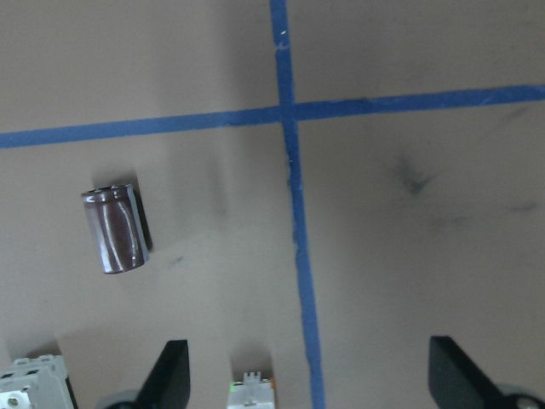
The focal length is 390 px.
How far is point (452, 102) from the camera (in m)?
0.247
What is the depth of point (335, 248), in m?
0.265
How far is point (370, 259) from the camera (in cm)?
26.6
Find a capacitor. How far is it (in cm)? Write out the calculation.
Location: (111, 206)
Edges: (106, 188), (126, 270)
Size in the image = √((126 − 106)² + (270 − 188)²) = 84 px
Physical size ≈ 5.2 cm
Depth = focal length × physical size ÷ size in the image = 390 × 5.2 ÷ 84 = 24.1 cm
